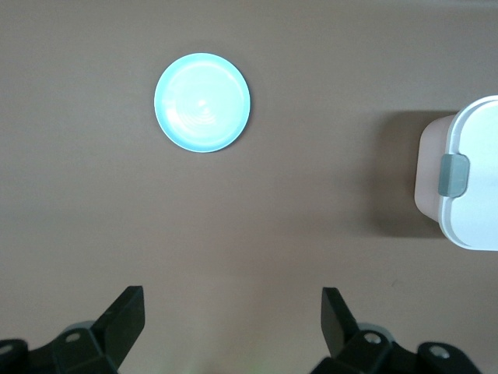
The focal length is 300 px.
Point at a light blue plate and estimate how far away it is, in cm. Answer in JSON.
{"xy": [201, 97], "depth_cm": 58.5}
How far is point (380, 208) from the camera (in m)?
0.620
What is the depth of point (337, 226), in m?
0.628
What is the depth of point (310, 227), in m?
0.630
